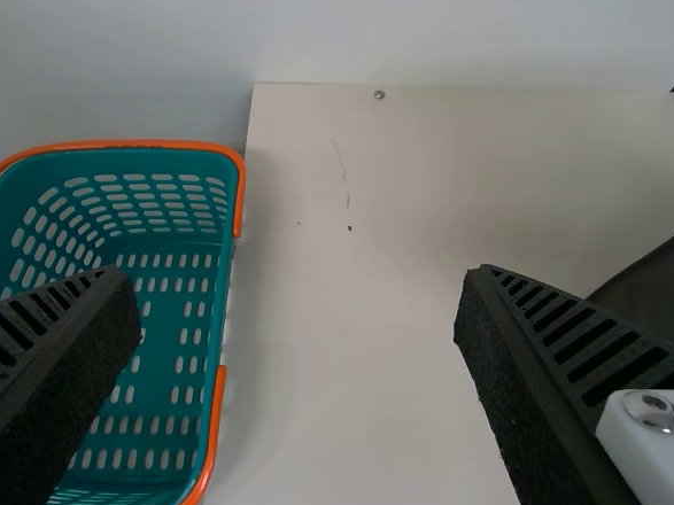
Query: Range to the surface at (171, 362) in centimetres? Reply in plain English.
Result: Looking through the camera, the surface at (171, 362) is about 57.6 cm away.
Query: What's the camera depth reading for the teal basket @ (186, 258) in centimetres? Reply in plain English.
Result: The estimated depth of the teal basket @ (186, 258) from the camera is 64.1 cm.
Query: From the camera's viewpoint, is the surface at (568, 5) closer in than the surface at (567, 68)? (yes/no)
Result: yes
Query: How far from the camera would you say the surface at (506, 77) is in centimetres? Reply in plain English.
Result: The surface at (506, 77) has a depth from the camera of 59.3 cm.
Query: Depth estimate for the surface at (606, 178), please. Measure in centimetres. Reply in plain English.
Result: From where the picture was taken, the surface at (606, 178) is about 54.3 cm away.
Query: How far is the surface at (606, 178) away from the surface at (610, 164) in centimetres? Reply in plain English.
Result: A string stretched from the surface at (606, 178) to the surface at (610, 164) would measure 2.3 cm.
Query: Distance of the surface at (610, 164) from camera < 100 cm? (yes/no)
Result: yes
